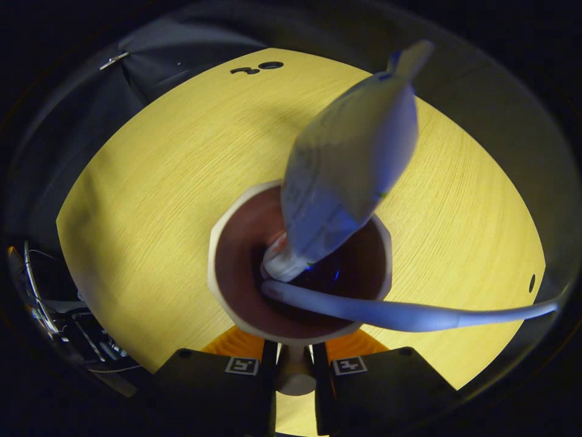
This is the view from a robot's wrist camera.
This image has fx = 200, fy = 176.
Q: From where this photo was taken, how far away is point <432, 271>? Round it.
A: It's about 0.18 m away.
Q: Find which of point <153, 141> and point <441, 179> lies farther from the camera.
A: Point <153, 141> is the more distant one.
Q: Which is nearer to us in this shot, point <285, 162> or point <195, 262>?
A: Should be point <195, 262>.
Q: Let me know whether point <224, 273> is farther from the camera than 0.04 m. True or false?
A: true
Q: distance camera point <128, 216>
Round it.
A: Its depth is about 0.21 m.
Q: Give the 3D distance separating point <195, 262> and point <441, 179>. Round it.
A: ~0.34 m
Q: Judging from the image, how far is point <128, 216> from point <285, 162>? Round it.
A: roughly 0.24 m
